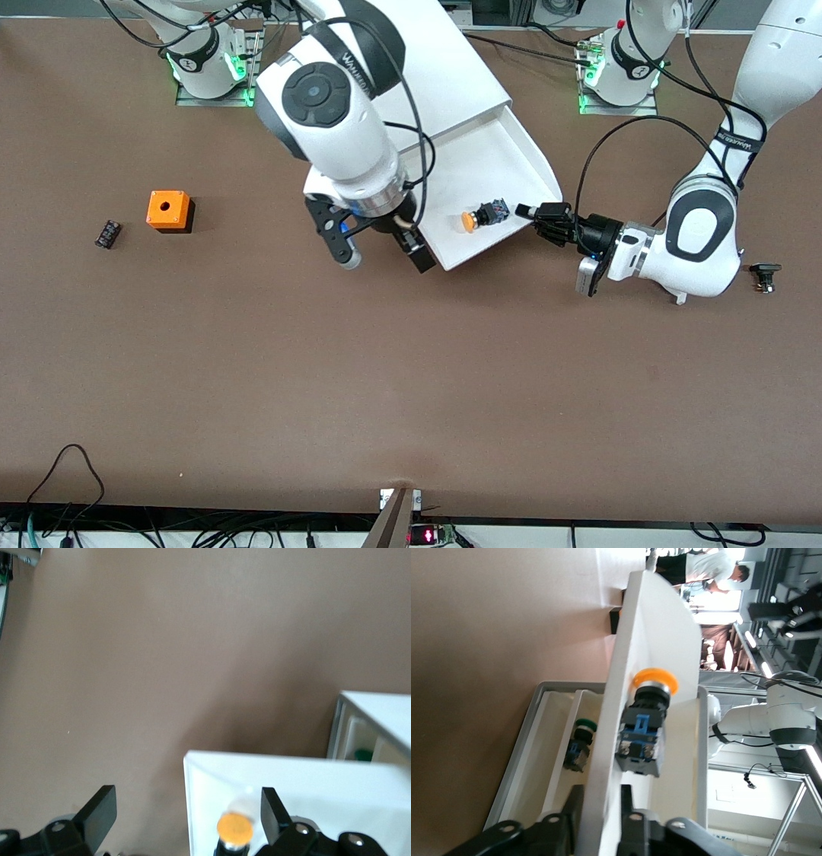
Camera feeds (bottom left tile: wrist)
Let's figure out how wide the orange cap at (233, 829) is. Answer in mm. Tell me briefly.
Answer: roughly 37 mm
How far away does the orange cap at (233, 829) sit from the point where this was shot in mm? Tell me briefly.
Answer: Somewhere near 261 mm.
